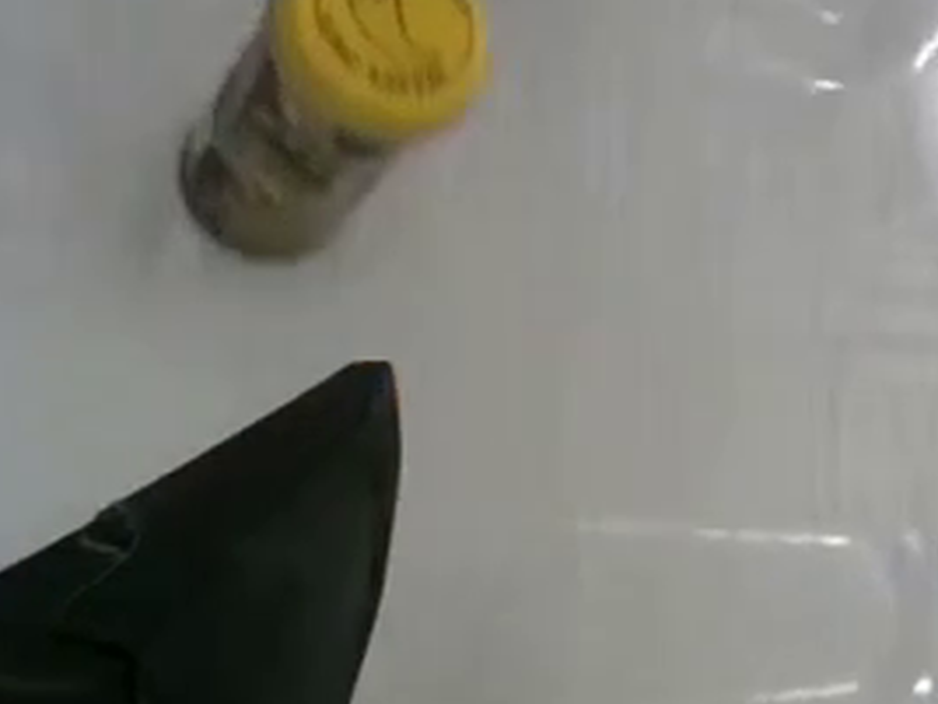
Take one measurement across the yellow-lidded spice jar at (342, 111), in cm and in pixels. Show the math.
Actual size ~ 3.9 cm
Edges: (264, 24), (386, 160)
Size in the image = sqrt((386 - 264)**2 + (160 - 24)**2) = 183 px
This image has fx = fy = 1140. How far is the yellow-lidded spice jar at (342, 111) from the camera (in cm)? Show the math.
Distance from the camera = focal length * actual size / size in the image = 1140 * 3.9 / 183 = 24.3 cm
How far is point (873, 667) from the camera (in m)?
0.402
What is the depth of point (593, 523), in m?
0.361
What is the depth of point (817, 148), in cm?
46.4
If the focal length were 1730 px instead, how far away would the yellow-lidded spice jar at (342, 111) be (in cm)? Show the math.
Distance from the camera = focal length * actual size / size in the image = 1730 * 3.9 / 183 = 36.9 cm
